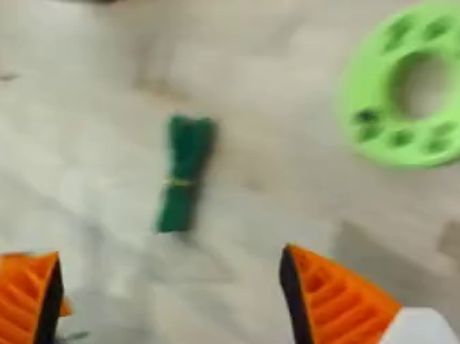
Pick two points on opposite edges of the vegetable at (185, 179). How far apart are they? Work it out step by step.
True span ≈ 9.4 cm
Edges: (180, 232), (193, 118)
Apparent span = √((193 - 180)² + (232 - 118)²) = 115 px
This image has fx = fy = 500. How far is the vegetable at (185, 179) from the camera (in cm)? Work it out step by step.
Depth = focal length · true span / apparent span = 500 · 9.4 / 115 = 40.9 cm
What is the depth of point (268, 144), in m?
0.372
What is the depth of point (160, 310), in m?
0.462
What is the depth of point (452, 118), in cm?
26.9
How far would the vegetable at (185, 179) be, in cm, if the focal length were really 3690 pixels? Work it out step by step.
Depth = focal length · true span / apparent span = 3690 · 9.4 / 115 = 301.6 cm
